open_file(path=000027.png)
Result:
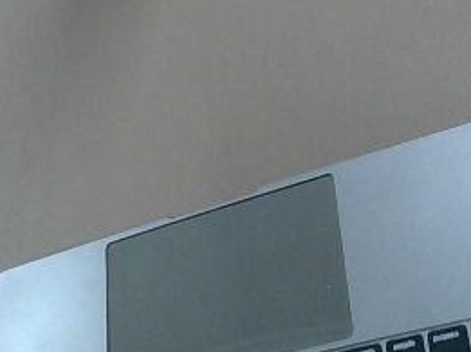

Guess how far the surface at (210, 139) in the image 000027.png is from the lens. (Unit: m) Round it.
0.47 meters.
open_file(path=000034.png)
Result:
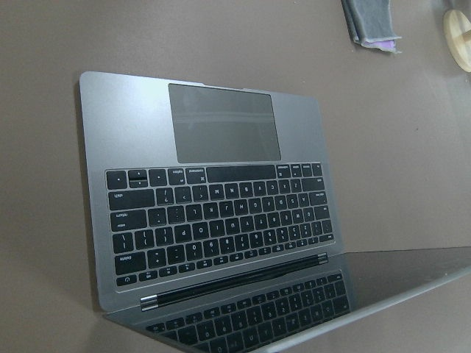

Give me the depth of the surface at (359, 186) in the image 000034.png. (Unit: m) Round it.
Somewhere near 0.50 meters.
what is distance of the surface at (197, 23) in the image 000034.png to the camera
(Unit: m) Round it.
It's roughly 0.40 meters from the lens.
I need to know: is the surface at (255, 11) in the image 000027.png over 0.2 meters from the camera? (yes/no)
Yes
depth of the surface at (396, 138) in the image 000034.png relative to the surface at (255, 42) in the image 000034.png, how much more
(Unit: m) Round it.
My estimate is 0.14 meters.
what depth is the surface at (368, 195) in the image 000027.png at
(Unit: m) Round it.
0.39 meters.
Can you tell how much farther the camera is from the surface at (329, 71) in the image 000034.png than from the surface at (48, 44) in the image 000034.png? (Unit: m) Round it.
Estimated 0.21 meters.
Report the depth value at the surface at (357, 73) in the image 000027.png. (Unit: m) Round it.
The surface at (357, 73) in the image 000027.png sits about 0.44 meters away.
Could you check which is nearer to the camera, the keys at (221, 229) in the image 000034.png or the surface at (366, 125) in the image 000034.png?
Pretty sure it's the keys at (221, 229) in the image 000034.png.
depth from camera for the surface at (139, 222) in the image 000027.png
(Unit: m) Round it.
Around 0.47 meters.
